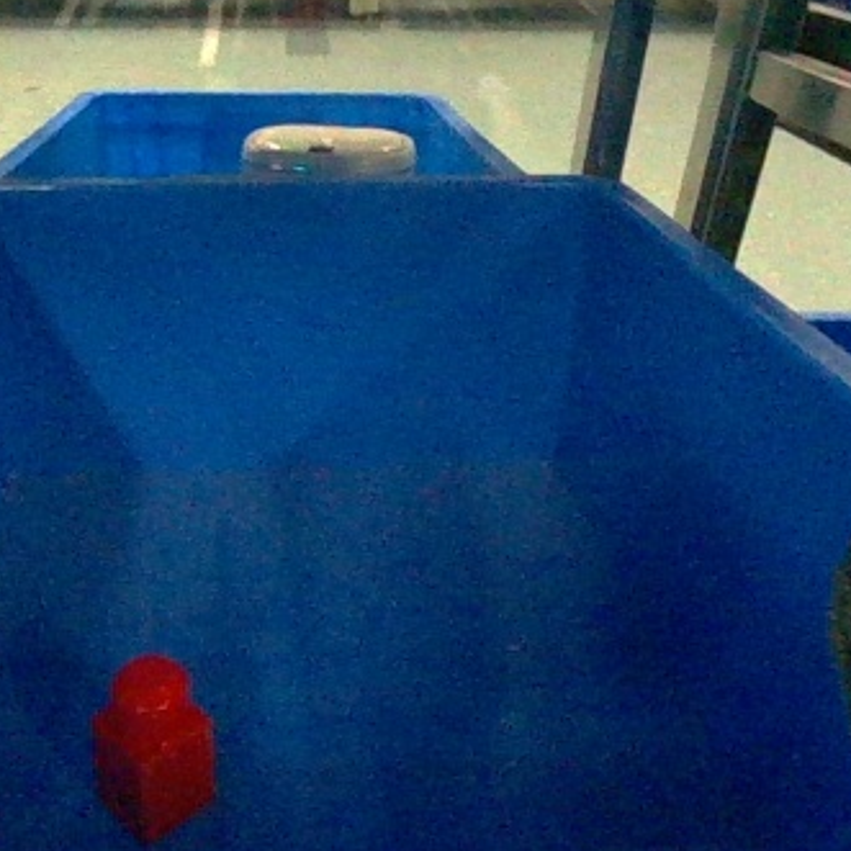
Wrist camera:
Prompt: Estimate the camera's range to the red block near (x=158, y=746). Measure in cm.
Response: 34.1cm

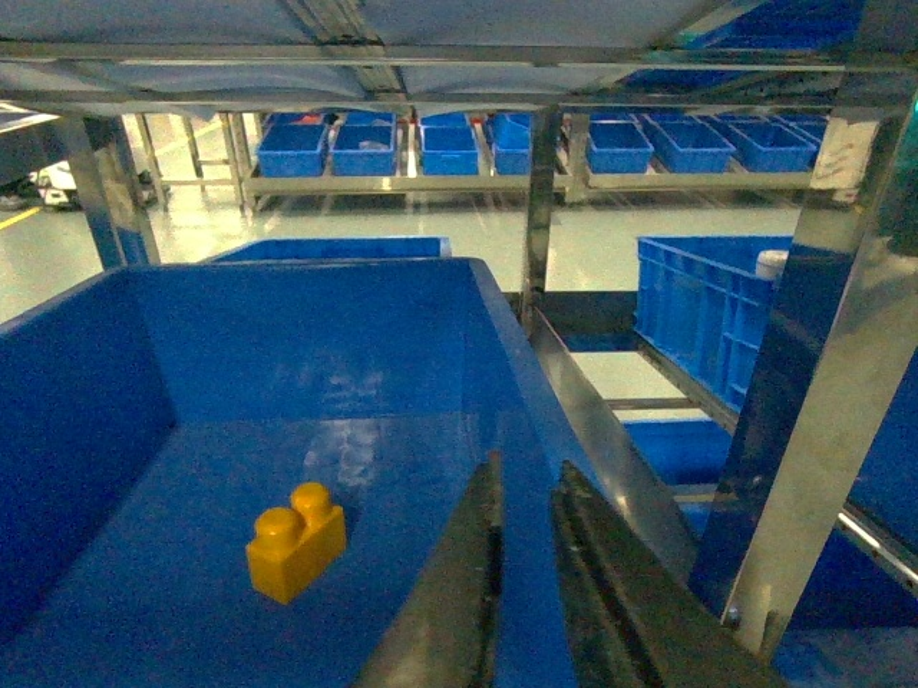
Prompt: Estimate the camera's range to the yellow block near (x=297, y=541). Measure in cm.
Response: 37.7cm

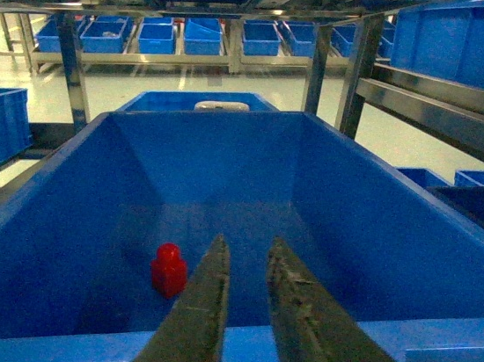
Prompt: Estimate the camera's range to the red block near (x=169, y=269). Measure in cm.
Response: 39.5cm

